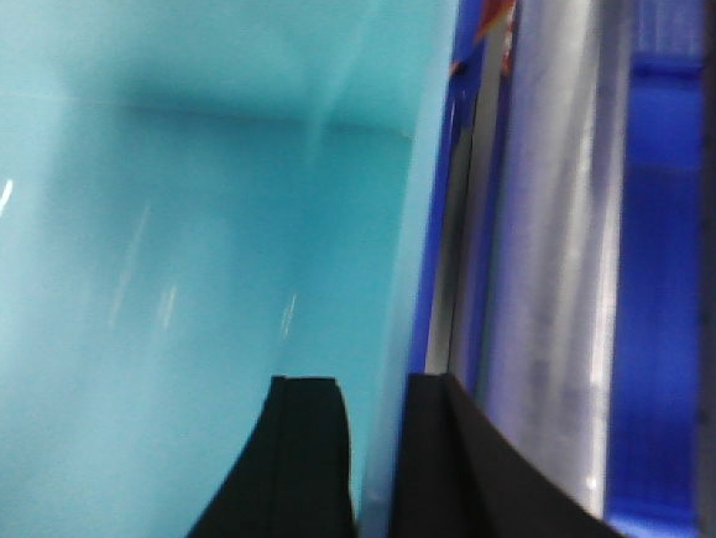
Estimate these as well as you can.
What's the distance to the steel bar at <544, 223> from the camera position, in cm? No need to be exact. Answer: Its depth is about 21 cm.
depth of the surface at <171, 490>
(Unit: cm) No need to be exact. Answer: That's 20 cm.
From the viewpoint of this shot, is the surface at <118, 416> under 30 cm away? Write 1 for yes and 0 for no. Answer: 1
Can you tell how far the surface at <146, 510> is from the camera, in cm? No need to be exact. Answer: It's 20 cm away.
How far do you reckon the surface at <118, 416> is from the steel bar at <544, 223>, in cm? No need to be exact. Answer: Best guess: 16 cm.
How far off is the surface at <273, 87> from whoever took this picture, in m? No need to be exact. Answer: Approximately 0.25 m.
